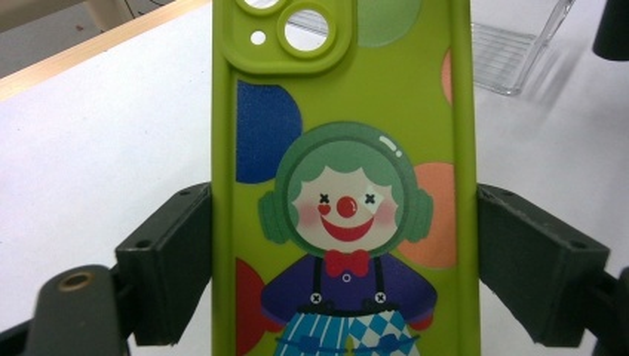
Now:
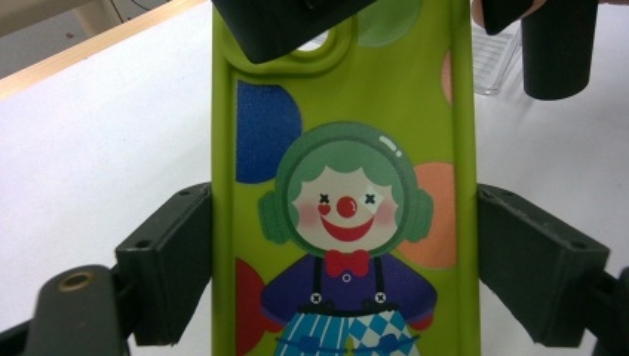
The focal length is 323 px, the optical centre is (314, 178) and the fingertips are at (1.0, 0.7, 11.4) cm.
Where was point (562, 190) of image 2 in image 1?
[586, 192]
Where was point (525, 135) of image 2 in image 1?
[548, 137]
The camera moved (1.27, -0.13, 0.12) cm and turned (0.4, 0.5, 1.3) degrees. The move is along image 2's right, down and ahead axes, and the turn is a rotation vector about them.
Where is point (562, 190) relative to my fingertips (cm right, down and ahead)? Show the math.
Same point in image 1: (586, 192)
Lens distortion: small
Corrected for the turn = (586, 192) rotated by (-0.4, -0.5, -1.3) degrees = (582, 188)
Shift in x = 582 - 562 = 20 px
Pixels from centre = 582 - 314 = 268 px
Depth = (focal length × move right - pixels from centre × move ahead) / shift = (323 × 1.27 - 268 × 0.12) / 20 = (410.21 - 32.16) / 20 = 378.05 / 20 = 18.9 cm
Right of the camera ≈ 14.7 cm
Down from the camera ≈ 0.7 cm
Offset = (right, down, depth) - fingertips = (14.7, 0.7, 18.9) - (1.0, 0.7, 11.4) = (13.7, 0.0, 7.5) cm
Would the fingertips close on that exact spot? no
